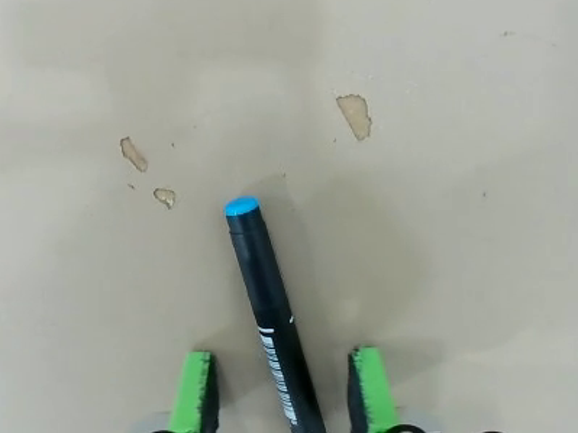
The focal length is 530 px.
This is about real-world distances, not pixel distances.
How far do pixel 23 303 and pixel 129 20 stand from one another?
89mm

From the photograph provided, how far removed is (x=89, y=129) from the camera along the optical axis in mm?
129

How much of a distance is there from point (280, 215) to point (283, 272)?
0.02 meters

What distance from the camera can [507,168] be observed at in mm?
136

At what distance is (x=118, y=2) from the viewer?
4.68 inches

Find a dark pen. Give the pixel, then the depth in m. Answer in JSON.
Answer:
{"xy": [260, 278], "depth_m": 0.135}

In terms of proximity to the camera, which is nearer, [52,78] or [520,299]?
[52,78]

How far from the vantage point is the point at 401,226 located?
140 millimetres

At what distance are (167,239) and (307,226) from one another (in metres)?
0.04

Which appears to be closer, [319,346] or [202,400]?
[202,400]

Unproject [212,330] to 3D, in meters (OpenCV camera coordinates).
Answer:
(-0.022, 0.033, 0.149)

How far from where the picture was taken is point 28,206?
0.13m

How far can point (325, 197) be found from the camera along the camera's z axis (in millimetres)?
137

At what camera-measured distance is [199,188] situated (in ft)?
0.44

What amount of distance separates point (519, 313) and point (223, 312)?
90mm

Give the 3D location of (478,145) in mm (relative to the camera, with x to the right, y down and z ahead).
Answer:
(51, -19, 134)

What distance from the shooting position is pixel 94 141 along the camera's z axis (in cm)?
13.0

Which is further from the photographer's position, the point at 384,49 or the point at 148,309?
the point at 148,309
